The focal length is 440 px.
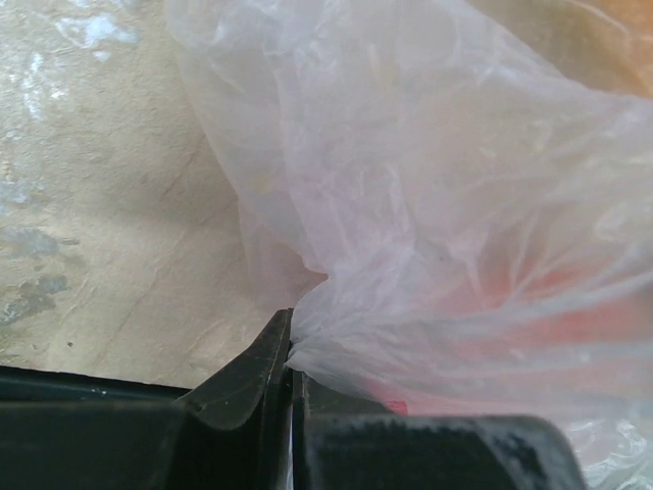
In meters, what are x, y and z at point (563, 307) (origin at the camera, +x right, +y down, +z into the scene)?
(0.102, 0.027, 0.189)

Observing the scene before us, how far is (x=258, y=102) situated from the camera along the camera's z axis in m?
0.147

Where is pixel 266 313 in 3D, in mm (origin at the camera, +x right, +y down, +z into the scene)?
(-27, 31, 199)

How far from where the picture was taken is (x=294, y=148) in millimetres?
157

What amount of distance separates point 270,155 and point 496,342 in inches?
4.83

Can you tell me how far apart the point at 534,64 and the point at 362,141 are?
6.7 centimetres

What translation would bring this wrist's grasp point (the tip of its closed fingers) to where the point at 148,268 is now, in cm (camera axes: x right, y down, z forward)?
(-5.8, -1.6, 2.0)

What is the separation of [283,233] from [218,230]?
0.025 m

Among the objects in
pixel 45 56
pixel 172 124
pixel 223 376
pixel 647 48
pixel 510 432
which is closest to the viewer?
pixel 510 432

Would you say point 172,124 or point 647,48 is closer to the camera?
point 172,124

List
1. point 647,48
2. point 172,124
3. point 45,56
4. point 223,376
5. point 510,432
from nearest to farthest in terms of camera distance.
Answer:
1. point 510,432
2. point 223,376
3. point 45,56
4. point 172,124
5. point 647,48

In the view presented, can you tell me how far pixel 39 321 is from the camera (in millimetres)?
166

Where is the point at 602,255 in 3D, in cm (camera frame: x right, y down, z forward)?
(11.4, 0.4, 18.1)

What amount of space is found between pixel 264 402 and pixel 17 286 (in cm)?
13.0

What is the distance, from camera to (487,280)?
0.183 metres

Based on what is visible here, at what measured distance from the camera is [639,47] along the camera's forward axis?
0.162 metres

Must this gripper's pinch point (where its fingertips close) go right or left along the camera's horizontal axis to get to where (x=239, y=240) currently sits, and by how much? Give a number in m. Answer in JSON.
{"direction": "left", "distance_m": 0.024}

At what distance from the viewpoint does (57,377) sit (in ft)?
0.602

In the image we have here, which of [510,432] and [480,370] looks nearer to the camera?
[510,432]

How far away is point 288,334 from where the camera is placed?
0.385ft

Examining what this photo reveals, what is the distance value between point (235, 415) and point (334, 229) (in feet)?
0.343

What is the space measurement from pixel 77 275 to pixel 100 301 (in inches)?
0.59

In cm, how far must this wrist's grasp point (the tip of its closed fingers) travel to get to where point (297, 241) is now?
3.3

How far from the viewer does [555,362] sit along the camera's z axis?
0.196 m

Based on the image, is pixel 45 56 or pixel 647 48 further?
pixel 647 48

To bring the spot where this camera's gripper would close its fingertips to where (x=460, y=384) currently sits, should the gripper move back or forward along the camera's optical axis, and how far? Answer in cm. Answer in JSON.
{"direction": "forward", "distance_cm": 3.5}

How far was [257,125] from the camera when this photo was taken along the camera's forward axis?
0.493 ft
